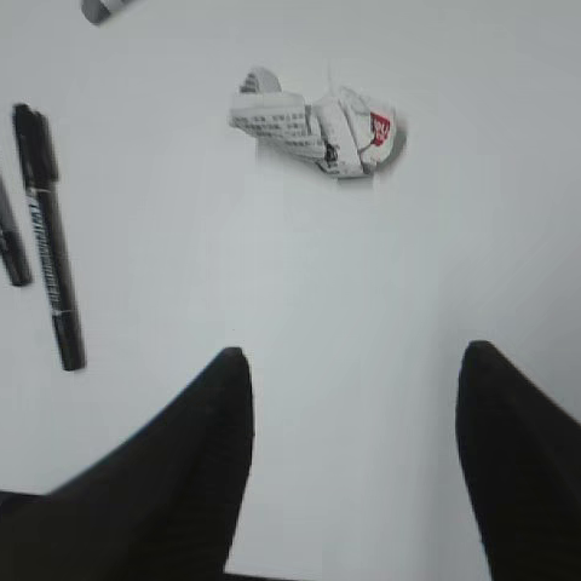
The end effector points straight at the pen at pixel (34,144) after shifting 15.5 centimeters to the left and 0.7 centimeters up.
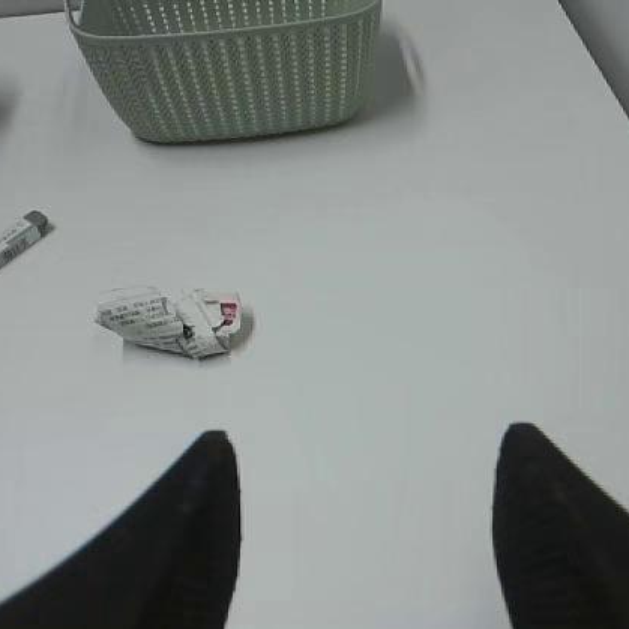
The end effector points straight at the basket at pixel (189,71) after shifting 11.0 centimeters to the left and 2.8 centimeters up.
